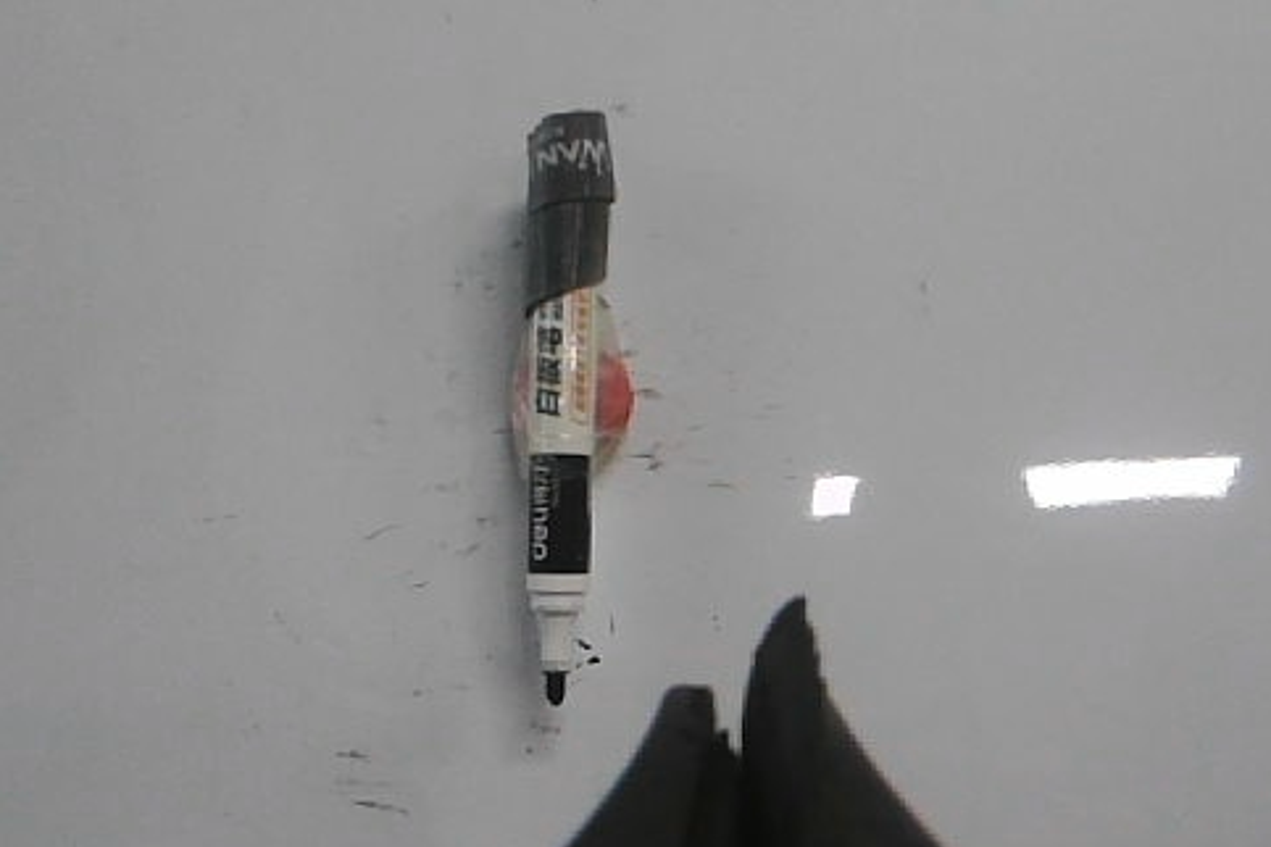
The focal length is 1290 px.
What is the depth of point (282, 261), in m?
0.33
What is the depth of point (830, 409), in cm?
32.6
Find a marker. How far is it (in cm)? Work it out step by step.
Location: (561, 393)
Edge pixels: (554, 703), (574, 112)
Size in the image = √((574 - 554)² + (703 - 112)²) = 591 px
Physical size ≈ 13.8 cm
Depth = focal length · physical size / size in the image = 1290 · 13.8 / 591 = 30.1 cm
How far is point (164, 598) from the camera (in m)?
0.31
